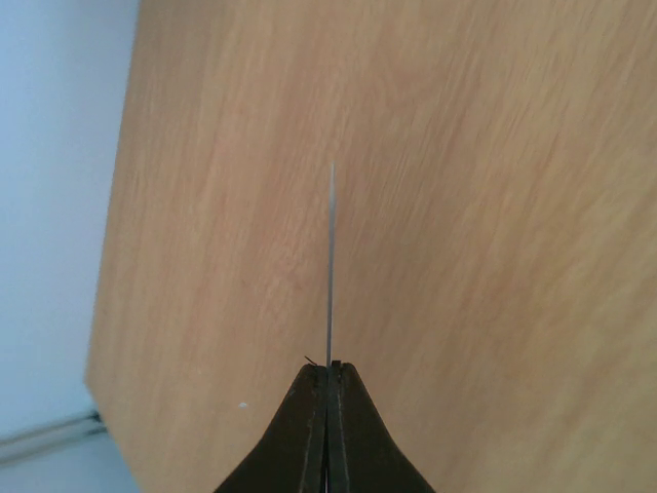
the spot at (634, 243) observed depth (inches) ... 5.6
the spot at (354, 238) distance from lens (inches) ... 8.9
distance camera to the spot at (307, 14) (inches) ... 9.9
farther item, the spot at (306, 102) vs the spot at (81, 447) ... spot at (81, 447)
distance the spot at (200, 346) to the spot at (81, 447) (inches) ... 13.3
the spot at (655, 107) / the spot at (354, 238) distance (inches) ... 5.5
